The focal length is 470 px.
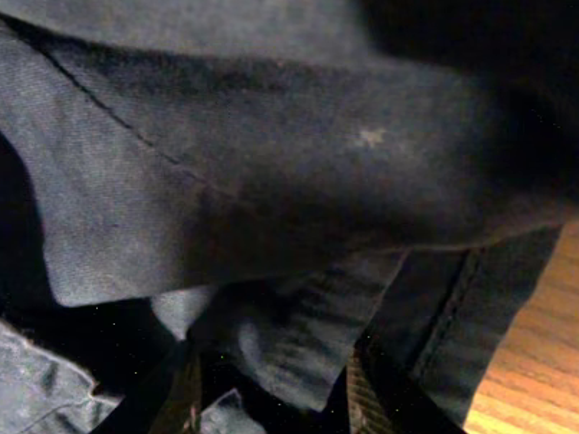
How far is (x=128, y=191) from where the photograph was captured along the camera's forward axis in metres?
0.093

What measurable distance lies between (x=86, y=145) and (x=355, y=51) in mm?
55

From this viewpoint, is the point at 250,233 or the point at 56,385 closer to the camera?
the point at 250,233

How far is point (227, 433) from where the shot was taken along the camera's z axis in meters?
0.104

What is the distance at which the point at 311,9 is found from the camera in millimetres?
74

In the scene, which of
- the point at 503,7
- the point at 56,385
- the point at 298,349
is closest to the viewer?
the point at 503,7

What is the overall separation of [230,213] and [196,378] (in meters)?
0.033

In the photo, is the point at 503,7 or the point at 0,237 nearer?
the point at 503,7

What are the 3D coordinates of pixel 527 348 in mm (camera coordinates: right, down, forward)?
(48, 27, 96)

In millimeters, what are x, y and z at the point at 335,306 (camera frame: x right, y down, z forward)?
(9, 18, 93)

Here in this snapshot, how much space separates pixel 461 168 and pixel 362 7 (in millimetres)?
33

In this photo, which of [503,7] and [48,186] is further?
[48,186]

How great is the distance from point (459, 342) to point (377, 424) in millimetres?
31

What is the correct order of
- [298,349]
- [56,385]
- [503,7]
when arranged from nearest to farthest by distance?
[503,7] → [298,349] → [56,385]

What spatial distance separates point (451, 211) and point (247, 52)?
0.153ft

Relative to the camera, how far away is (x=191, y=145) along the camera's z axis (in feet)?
0.290

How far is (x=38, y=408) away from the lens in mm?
120

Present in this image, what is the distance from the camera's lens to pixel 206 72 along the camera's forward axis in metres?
0.085

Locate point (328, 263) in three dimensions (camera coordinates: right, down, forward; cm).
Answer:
(0.8, 0.9, 9.5)

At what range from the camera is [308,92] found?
0.267ft

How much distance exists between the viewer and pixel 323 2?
0.073 metres

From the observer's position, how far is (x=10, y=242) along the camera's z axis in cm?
10.4

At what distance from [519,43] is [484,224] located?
0.032 m
